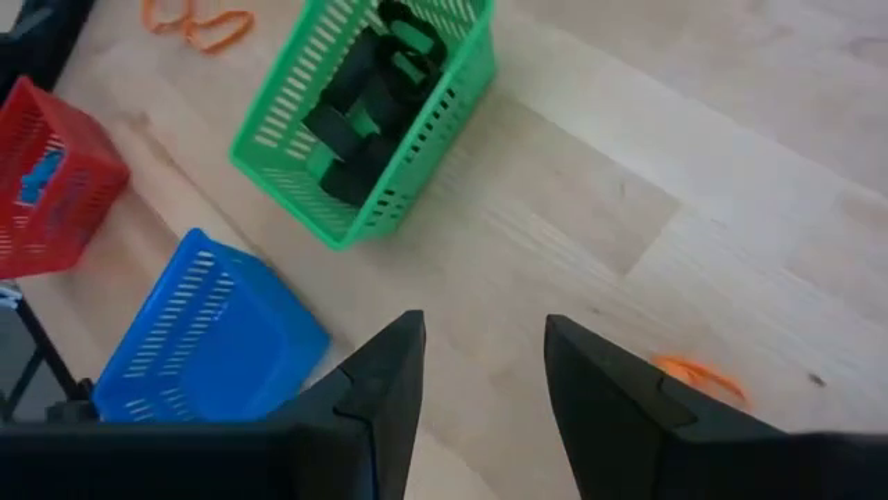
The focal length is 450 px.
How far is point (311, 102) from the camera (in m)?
0.29
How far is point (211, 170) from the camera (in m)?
0.36
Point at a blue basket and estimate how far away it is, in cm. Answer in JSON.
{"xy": [224, 346], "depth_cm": 34.0}
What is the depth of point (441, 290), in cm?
27.6
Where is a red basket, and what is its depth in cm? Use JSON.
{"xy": [47, 227], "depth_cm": 37.9}
